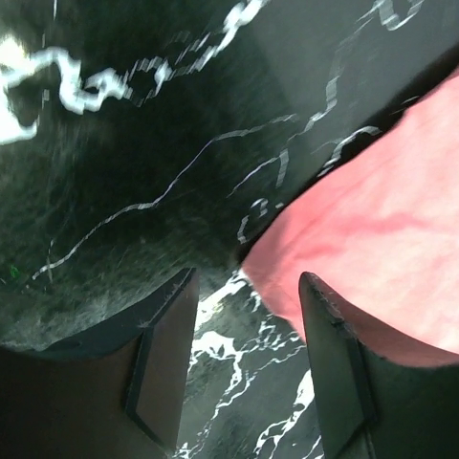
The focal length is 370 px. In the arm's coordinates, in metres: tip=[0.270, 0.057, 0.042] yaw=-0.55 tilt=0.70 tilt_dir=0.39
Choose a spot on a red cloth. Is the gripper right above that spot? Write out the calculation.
Red cloth: pixel (434, 229)
Where the gripper would land: (218, 253)
Offset right in the picture ≈ 0.143 m
Offset up in the picture ≈ -0.005 m, ignoring height (the point only appears above the landing spot because of the viewpoint)
Picture right, in the arm's axes = (cos(yaw), sin(yaw)) = (cos(-0.55), sin(-0.55)) = (0.853, -0.523)
Picture up, in the arm's axes = (-sin(yaw), cos(yaw)) = (0.523, 0.853)
Move = offset right × picture right + offset up × picture up = 0.143 × (0.853, -0.523) + (-0.005) × (0.523, 0.853) = (0.119, -0.079) m
Target = tip + move = (0.270, 0.057) + (0.119, -0.079) = (0.389, -0.022) m
Distance to move = √(0.119² + (-0.079)²) = 0.143 m
Lined up (within 0.02 m)? 0.143 ≥ 0.02, so no
